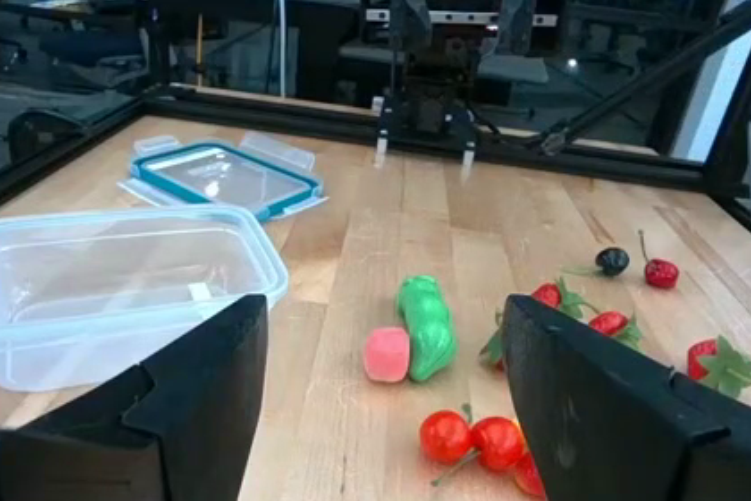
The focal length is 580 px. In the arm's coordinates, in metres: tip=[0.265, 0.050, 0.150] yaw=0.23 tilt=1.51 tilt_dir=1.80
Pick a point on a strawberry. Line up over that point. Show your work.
Strawberry: at (721, 367)
Spot straight below the gripper: below the picture
Offset right in the picture ≈ 0.237 m
Offset up in the picture ≈ 0.191 m
Picture right, in the arm's axes = (cos(yaw), sin(yaw)) = (cos(0.23), sin(0.23)) = (0.974, 0.228)
Picture up, in the arm's axes = (-sin(yaw), cos(yaw)) = (-0.228, 0.974)
Move = offset right * picture right + offset up * picture up = 0.237 * (0.974, 0.228) + 0.191 * (-0.228, 0.974) = (0.187, 0.240) m
New position = tip + move = (0.265, 0.050) + (0.187, 0.240) = (0.452, 0.290) m
Length of the move = sqrt(0.187^2 + 0.240^2) = 0.304 m
Lined up before moving (within 0.02 m)? 0.304 >= 0.02, so no
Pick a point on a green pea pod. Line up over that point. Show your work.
Green pea pod: at (424, 310)
Spot straight below the gripper: below the picture
Offset right in the picture ≈ 0.058 m
Offset up in the picture ≈ 0.217 m
Picture right, in the arm's axes = (cos(yaw), sin(yaw)) = (cos(0.23), sin(0.23)) = (0.974, 0.228)
Picture up, in the arm's axes = (-sin(yaw), cos(yaw)) = (-0.228, 0.974)
Move = offset right * picture right + offset up * picture up = 0.058 * (0.974, 0.228) + 0.217 * (-0.228, 0.974) = (0.007, 0.225) m
New position = tip + move = (0.265, 0.050) + (0.007, 0.225) = (0.272, 0.275) m
Length of the move = sqrt(0.007^2 + 0.225^2) = 0.225 m
Lined up before moving (within 0.02 m)? 0.225 >= 0.02, so no
